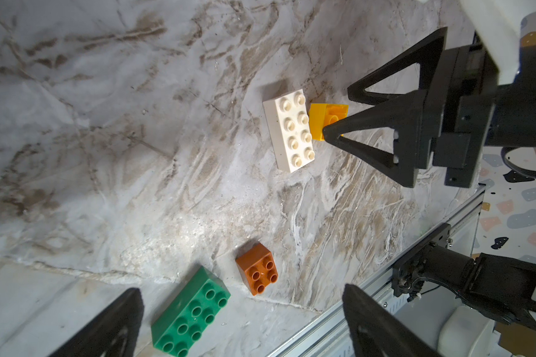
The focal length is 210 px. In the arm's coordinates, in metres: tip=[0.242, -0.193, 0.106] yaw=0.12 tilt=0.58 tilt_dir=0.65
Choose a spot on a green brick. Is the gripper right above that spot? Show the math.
Green brick: at (189, 314)
Going straight down, the gripper lands at: (187, 222)
Gap right in the picture ≈ -0.005 m
Gap up in the picture ≈ -0.069 m
Picture right, in the arm's axes = (cos(yaw), sin(yaw)) = (cos(0.12), sin(0.12)) = (0.993, 0.120)
Picture up, in the arm's axes = (-sin(yaw), cos(yaw)) = (-0.120, 0.993)
Move = gap right * picture right + gap up * picture up = -0.005 * (0.993, 0.120) + (-0.069) * (-0.120, 0.993) = (0.003, -0.069) m
New position = tip + move = (0.242, -0.193) + (0.003, -0.069) = (0.245, -0.262) m
Distance to move = sqrt(0.003^2 + (-0.069)^2) = 0.069 m
Lined up (within 0.02 m)? 0.069 >= 0.02, so no
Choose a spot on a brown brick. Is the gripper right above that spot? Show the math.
Brown brick: at (256, 268)
Going straight down, the gripper lands at: (187, 222)
Gap right in the picture ≈ 0.058 m
Gap up in the picture ≈ -0.048 m
Picture right, in the arm's axes = (cos(yaw), sin(yaw)) = (cos(0.12), sin(0.12)) = (0.993, 0.120)
Picture up, in the arm's axes = (-sin(yaw), cos(yaw)) = (-0.120, 0.993)
Move = gap right * picture right + gap up * picture up = 0.058 * (0.993, 0.120) + (-0.048) * (-0.120, 0.993) = (0.063, -0.041) m
New position = tip + move = (0.242, -0.193) + (0.063, -0.041) = (0.305, -0.234) m
Distance to move = sqrt(0.063^2 + (-0.041)^2) = 0.075 m
Lined up (within 0.02 m)? 0.075 >= 0.02, so no
